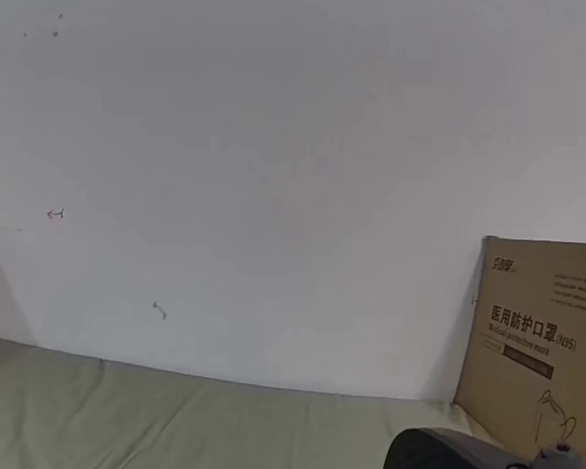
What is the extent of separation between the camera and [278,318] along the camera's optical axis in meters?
1.18

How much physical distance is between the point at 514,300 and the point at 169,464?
37.08 inches

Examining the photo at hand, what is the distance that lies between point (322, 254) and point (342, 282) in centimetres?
9.7

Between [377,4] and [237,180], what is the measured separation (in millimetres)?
703

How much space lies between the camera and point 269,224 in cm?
117.2

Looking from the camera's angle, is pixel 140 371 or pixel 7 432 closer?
pixel 7 432

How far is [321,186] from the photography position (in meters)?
1.20

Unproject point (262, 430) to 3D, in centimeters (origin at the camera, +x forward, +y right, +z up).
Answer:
(87.0, -4.3, -41.4)

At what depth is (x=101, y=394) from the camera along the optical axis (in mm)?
855

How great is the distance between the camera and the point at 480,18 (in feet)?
4.19

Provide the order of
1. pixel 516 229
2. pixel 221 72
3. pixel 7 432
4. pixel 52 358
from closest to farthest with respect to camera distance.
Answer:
pixel 7 432, pixel 52 358, pixel 221 72, pixel 516 229

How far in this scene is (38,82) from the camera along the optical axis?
1049mm

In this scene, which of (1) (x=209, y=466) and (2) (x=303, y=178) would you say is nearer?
(1) (x=209, y=466)

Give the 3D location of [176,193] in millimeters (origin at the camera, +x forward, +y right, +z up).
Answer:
(1128, -310, 113)

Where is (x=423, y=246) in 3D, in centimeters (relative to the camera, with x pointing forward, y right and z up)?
(125.2, 38.3, -3.3)

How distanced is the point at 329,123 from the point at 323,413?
75.5 centimetres

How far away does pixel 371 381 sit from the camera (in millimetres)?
1233

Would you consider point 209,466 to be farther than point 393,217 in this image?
No

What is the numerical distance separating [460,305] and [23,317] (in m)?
1.29

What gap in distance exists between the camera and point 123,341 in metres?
1.11

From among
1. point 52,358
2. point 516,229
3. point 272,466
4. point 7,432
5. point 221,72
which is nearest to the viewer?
point 7,432

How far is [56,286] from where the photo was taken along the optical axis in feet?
3.52

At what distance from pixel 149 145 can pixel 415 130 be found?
29.97 inches
